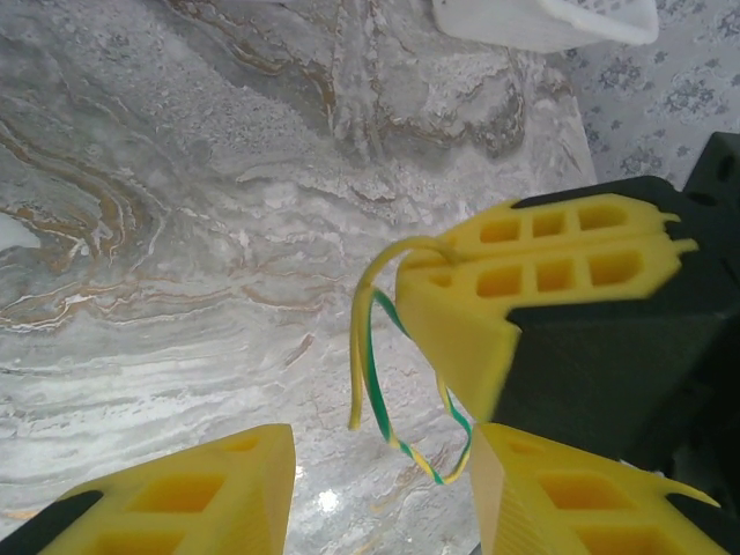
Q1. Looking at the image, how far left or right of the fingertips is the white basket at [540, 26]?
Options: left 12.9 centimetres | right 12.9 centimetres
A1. right 12.9 centimetres

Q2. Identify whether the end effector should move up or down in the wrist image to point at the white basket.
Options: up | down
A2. up

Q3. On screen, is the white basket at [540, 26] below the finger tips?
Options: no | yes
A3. no

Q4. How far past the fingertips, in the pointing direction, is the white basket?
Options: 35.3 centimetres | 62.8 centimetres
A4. 35.3 centimetres

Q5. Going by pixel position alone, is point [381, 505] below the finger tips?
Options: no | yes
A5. yes

